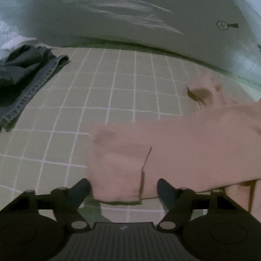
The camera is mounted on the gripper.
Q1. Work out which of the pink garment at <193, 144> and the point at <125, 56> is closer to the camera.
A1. The pink garment at <193, 144> is closer.

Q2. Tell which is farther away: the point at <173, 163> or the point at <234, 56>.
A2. The point at <234, 56>, it's more distant.

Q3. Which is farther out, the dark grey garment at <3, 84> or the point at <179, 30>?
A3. The point at <179, 30> is further away.

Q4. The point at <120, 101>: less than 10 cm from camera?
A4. Nope

